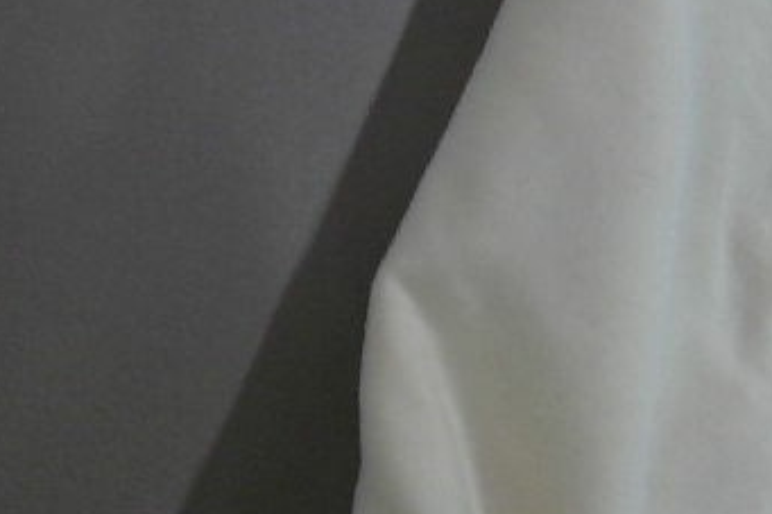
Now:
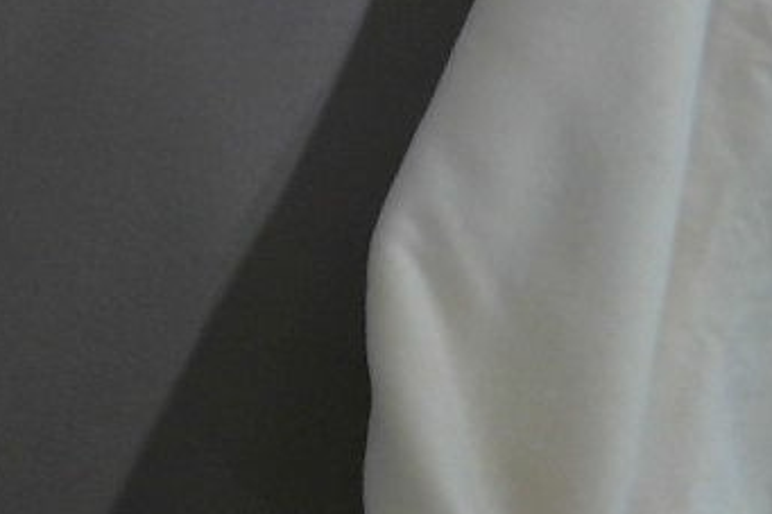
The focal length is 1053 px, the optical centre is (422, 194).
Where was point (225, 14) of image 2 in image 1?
[281, 61]
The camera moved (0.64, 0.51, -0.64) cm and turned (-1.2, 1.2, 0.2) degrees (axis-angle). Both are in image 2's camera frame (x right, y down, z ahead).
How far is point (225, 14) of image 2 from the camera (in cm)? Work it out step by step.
In image 1: (281, 61)
Lens distortion: small
Corrected for the turn = (281, 61) rotated by (1.2, -1.2, -0.2) degrees = (258, 39)
Shift in x = 258 - 225 = 33 px
Pixels from centre = 258 - 422 = -164 px
Depth = (focal length × move right - pixels from centre × move ahead) / shift = (1053 × 0.64 - (-164) × (-0.64)) / 33 = (673.92 - 104.96) / 33 = 568.96 / 33 = 17.2 cm
